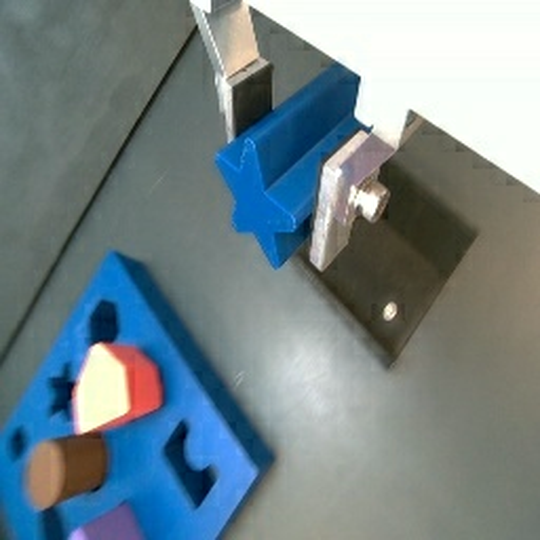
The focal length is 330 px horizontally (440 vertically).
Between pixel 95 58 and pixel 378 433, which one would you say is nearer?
pixel 378 433

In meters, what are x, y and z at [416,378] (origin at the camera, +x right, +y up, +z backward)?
(0.131, -0.068, -0.281)

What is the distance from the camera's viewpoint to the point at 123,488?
301 millimetres

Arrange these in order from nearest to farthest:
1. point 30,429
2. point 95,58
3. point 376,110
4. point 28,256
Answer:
point 376,110 < point 30,429 < point 95,58 < point 28,256

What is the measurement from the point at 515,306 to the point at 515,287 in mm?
12

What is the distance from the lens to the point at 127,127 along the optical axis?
422 millimetres

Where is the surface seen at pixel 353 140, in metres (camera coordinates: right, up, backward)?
(0.030, 0.033, -0.109)

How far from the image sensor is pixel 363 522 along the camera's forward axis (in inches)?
10.93

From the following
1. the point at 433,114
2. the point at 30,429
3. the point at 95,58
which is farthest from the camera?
the point at 95,58

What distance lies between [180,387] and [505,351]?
273 mm

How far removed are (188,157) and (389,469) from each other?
0.324 m

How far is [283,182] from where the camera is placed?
0.128m

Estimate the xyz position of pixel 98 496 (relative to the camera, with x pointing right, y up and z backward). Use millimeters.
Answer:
(-156, -159, -309)

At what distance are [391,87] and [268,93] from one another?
8.1 cm

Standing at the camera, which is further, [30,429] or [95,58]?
[95,58]

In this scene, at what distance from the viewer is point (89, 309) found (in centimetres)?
34.7

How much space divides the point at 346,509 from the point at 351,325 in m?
0.127

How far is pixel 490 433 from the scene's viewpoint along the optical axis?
25.8 centimetres

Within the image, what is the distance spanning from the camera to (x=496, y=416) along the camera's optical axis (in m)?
0.258

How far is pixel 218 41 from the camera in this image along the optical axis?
12.5cm

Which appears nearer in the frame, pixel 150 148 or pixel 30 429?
pixel 30 429

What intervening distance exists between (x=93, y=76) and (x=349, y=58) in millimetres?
412

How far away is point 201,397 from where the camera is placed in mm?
289
